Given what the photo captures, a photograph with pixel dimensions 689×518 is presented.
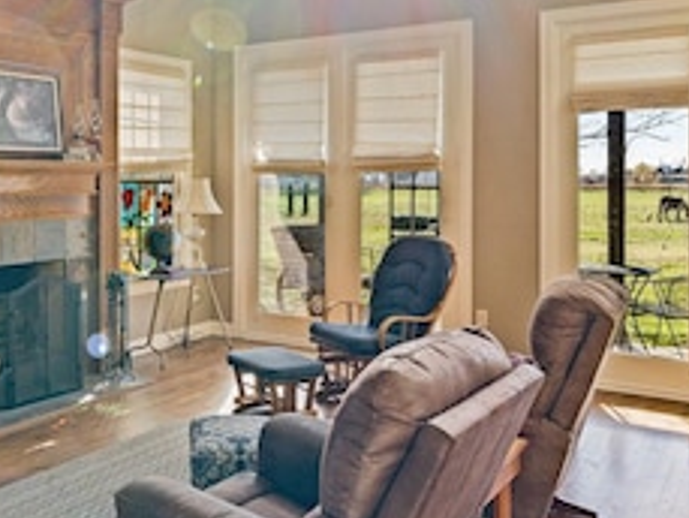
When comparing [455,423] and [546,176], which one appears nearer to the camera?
[455,423]

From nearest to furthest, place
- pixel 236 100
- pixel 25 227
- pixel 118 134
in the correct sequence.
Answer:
pixel 25 227 → pixel 118 134 → pixel 236 100

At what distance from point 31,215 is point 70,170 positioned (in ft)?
1.30

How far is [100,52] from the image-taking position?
17.7ft

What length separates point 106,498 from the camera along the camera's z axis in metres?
3.55

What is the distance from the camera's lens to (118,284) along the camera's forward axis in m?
5.51

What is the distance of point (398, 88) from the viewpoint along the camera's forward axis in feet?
21.4

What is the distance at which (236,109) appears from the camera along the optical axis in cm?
703

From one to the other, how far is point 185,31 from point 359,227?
2151mm

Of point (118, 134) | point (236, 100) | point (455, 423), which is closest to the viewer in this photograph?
point (455, 423)

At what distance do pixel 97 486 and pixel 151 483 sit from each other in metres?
1.75

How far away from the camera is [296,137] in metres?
6.92

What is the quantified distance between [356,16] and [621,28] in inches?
73.2

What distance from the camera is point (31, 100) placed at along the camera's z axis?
4.87 meters

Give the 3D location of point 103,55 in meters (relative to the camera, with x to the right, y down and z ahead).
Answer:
(-1.65, -1.40, 5.42)

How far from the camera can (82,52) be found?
5.29 meters

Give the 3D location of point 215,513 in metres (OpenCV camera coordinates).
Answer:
(-0.33, 0.61, 2.04)

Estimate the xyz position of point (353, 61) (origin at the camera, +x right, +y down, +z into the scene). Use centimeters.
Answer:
(3, -157, 666)

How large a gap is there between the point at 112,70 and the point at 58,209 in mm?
1078

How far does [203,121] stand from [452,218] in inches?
89.1

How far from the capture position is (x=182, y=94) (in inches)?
266

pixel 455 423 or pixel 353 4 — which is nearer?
pixel 455 423
